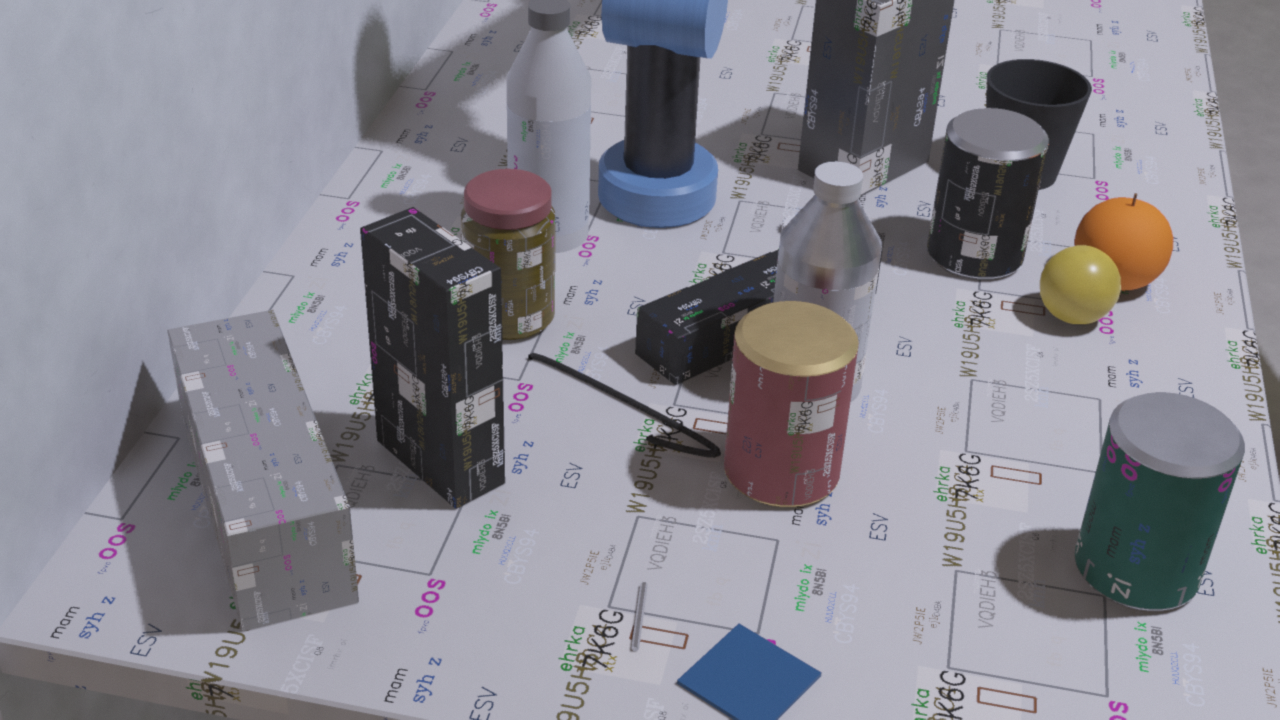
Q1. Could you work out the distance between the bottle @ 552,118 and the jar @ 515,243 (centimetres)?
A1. around 12.4 centimeters

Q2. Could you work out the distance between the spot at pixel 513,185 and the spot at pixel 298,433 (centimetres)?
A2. around 25.7 centimeters

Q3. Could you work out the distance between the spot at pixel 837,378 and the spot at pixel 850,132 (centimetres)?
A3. around 38.6 centimeters

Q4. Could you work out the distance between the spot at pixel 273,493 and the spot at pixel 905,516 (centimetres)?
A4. around 38.3 centimeters

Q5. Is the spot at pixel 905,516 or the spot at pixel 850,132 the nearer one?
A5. the spot at pixel 905,516

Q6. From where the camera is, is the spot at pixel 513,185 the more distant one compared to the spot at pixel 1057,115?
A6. nope

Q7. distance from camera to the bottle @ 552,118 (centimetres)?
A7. around 115.8 centimeters

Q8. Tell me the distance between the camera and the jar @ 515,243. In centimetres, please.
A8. around 108.1 centimeters

